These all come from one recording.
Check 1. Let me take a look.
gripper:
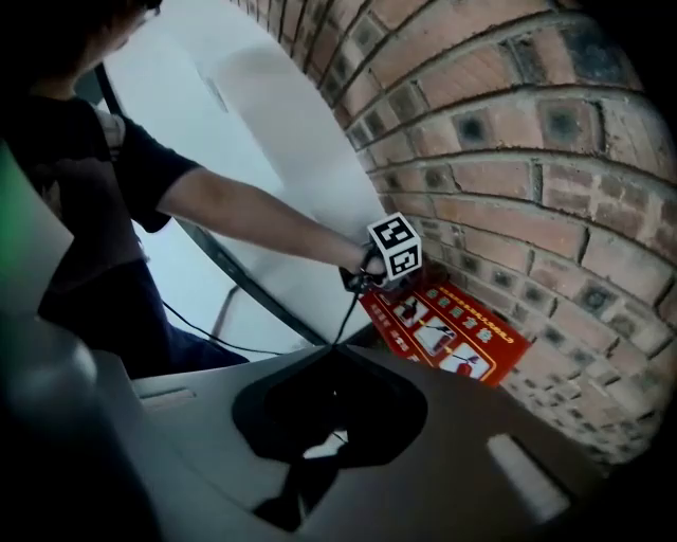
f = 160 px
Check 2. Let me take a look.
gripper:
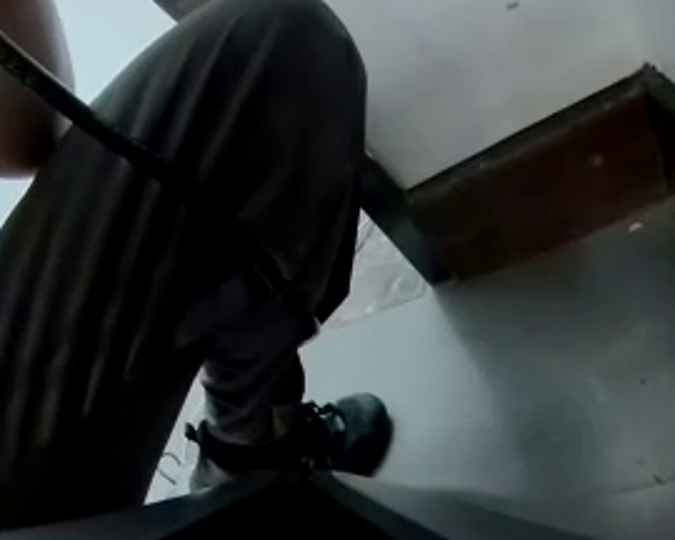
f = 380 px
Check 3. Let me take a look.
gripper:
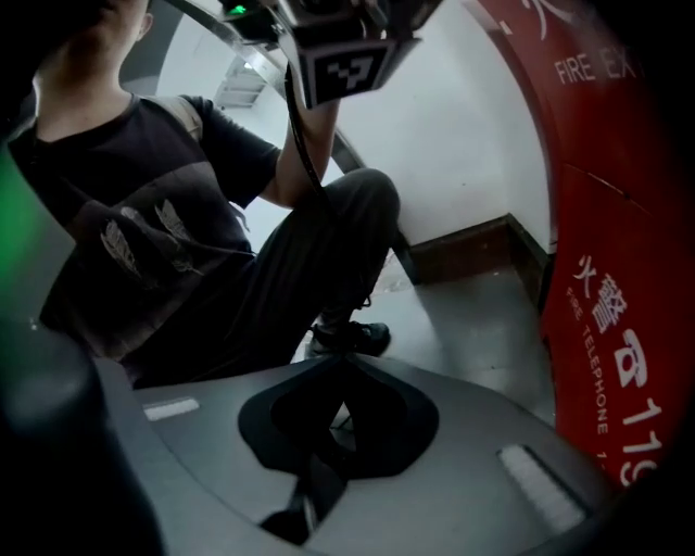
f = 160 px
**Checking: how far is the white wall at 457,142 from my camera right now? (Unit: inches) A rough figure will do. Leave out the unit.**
11

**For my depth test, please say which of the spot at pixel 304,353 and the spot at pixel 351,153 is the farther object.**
spot at pixel 304,353

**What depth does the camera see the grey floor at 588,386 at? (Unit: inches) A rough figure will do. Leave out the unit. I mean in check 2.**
13

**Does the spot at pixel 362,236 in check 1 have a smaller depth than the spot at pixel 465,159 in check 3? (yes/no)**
no

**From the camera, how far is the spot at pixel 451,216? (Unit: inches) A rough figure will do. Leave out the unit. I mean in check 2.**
18

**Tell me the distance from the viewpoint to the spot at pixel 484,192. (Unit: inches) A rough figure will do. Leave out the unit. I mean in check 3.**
12

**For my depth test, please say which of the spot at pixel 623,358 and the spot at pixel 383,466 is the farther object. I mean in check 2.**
spot at pixel 383,466

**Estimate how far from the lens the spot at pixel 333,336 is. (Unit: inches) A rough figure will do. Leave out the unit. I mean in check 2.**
25

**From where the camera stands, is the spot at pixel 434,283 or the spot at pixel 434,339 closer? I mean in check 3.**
spot at pixel 434,339

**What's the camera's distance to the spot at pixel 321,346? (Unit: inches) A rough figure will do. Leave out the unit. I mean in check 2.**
25

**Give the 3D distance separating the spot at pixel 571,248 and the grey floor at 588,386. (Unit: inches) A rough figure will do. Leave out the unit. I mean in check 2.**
7

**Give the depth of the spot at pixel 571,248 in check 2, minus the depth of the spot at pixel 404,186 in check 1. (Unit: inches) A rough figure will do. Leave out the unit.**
5

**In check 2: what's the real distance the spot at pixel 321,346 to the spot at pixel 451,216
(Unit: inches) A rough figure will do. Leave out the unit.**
12

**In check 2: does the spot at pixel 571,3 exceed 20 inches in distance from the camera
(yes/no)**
no

